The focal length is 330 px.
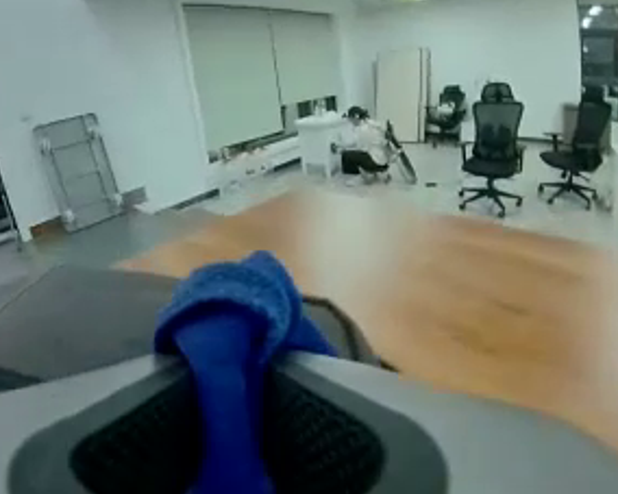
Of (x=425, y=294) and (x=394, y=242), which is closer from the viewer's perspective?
(x=425, y=294)

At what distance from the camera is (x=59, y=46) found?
2254 millimetres

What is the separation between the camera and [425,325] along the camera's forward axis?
0.452 meters

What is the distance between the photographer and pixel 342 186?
4.263m

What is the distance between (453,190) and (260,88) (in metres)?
3.153

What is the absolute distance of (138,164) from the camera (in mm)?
3292

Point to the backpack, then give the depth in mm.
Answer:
(38,320), 215 mm

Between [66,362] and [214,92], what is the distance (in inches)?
179.38

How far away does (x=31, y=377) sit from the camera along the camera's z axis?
0.556 ft

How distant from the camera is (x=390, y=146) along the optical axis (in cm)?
400.3

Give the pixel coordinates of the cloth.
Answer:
(231, 325)

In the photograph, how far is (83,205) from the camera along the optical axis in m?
2.781

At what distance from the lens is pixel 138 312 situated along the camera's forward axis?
262mm

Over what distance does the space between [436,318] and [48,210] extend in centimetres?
355.9

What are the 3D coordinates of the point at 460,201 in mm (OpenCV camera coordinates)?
(1672, -457, 3602)

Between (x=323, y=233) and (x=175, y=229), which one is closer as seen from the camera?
(x=323, y=233)

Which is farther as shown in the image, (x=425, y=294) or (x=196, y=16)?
(x=196, y=16)

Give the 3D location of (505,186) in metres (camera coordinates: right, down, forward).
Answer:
(2.375, -0.644, 3.796)

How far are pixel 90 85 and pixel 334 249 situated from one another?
11.235 feet
